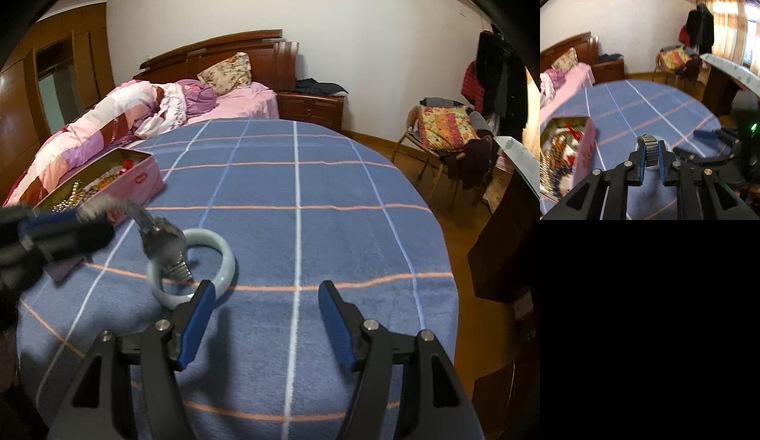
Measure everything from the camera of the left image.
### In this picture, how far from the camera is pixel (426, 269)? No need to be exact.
13 cm.

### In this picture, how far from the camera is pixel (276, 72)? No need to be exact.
135 cm.

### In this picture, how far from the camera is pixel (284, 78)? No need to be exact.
137 cm.

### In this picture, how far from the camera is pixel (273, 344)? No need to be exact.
11 cm.

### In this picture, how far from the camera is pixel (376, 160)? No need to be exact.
26 cm.

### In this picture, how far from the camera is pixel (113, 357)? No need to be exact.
5 cm.

